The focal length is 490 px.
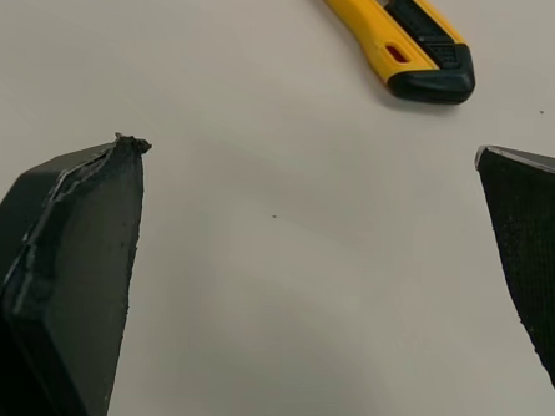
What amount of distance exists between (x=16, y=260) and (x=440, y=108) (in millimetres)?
156

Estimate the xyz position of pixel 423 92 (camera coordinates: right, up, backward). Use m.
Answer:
(0.052, 0.042, -0.174)

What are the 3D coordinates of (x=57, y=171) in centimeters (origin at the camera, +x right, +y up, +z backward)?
(-3.2, 0.5, -7.1)

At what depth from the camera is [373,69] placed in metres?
0.184

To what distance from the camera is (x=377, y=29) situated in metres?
0.186

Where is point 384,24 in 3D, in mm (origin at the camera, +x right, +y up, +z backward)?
(42, 71, -187)

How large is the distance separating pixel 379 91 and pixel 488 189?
0.093 metres

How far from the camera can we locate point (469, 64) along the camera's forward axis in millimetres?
180

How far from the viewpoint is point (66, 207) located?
0.064m

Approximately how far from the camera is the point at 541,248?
0.077 metres

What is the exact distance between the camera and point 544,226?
7.6 centimetres

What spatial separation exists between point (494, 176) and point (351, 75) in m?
0.101

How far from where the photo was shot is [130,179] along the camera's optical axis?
90 millimetres

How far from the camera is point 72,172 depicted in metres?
0.071

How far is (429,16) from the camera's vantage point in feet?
0.624
